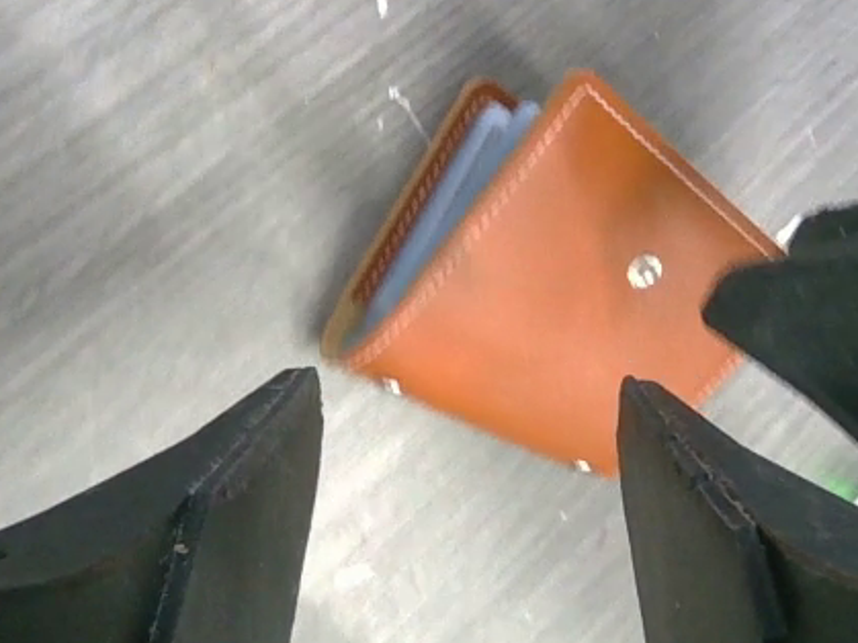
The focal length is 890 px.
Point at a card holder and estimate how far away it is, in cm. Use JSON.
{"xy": [555, 244], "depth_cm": 19.1}
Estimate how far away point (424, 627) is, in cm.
24.2
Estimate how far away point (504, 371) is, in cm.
20.4
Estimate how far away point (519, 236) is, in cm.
18.6
